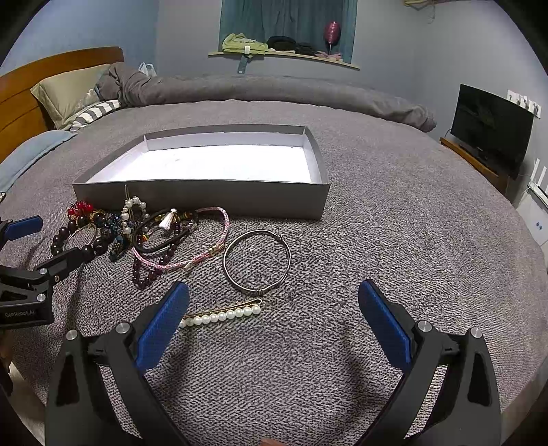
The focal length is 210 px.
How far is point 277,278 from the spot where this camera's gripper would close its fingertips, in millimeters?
12

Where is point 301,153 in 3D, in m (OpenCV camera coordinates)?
(0.045, -0.105, 0.296)

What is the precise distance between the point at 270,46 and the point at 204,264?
7.910 ft

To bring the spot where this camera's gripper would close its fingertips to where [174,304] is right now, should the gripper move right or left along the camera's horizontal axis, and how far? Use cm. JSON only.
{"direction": "left", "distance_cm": 4.8}

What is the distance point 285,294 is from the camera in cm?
13.5

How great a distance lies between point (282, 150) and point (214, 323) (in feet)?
0.84

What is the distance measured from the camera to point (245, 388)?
3.79 inches

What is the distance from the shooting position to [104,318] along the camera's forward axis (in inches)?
4.24

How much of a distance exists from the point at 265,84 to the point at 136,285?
0.85 m

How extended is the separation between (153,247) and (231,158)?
0.18 metres

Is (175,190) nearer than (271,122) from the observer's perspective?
Yes

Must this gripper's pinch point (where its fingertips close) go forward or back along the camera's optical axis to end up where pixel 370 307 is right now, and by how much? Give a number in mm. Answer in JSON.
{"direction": "back", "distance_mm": 36}

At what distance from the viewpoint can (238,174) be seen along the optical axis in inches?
9.66

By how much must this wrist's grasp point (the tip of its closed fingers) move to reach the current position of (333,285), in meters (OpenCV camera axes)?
(0.043, 0.005, 0.010)

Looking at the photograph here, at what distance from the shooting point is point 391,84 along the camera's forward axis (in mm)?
1701

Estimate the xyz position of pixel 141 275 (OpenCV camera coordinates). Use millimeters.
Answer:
(-96, 37, 132)

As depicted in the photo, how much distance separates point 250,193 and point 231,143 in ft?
0.64

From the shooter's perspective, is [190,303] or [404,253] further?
[404,253]

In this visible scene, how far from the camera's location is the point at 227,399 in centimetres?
9.0

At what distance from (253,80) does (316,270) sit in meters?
0.86

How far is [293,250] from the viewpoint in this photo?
0.506 feet

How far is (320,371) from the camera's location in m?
0.10

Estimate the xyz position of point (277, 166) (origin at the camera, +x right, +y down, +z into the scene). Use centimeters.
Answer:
(0.8, -7.4, 26.0)

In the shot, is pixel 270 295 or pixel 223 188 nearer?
pixel 270 295

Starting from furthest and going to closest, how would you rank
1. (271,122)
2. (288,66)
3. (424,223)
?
(288,66), (271,122), (424,223)

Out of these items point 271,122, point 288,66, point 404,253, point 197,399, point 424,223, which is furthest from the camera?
point 288,66

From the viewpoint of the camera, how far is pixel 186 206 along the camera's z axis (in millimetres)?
175
